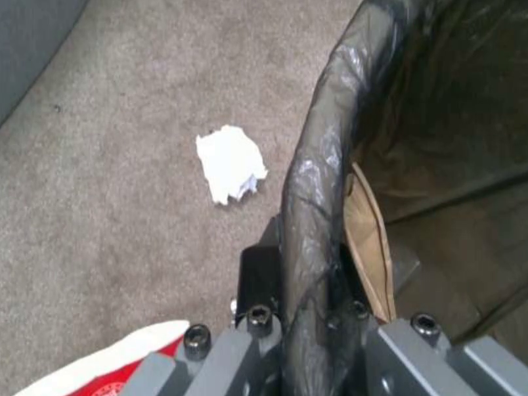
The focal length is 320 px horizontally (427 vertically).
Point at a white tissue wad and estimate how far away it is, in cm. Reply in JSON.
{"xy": [230, 157], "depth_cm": 49.9}
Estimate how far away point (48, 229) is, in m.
0.440
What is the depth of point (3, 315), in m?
0.392
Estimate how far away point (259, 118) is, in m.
0.563
